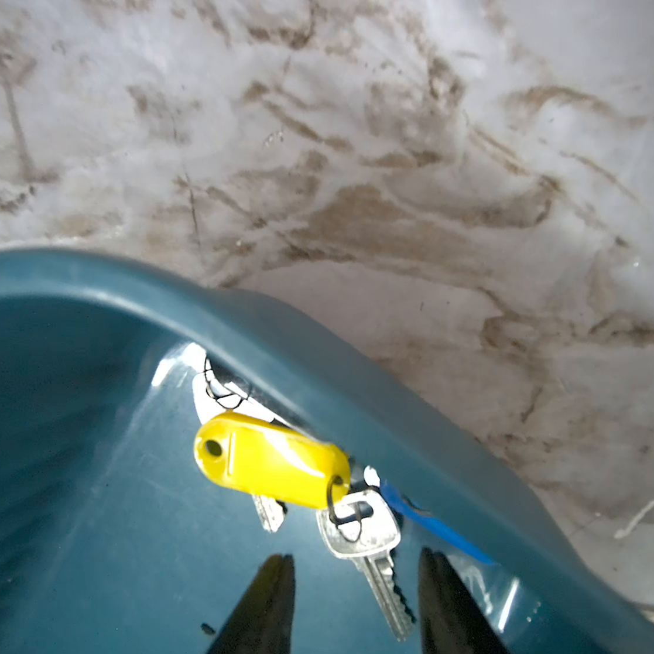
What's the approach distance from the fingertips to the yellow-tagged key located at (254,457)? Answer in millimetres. Approximately 28 mm.
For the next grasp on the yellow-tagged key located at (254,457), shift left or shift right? I'd say left.
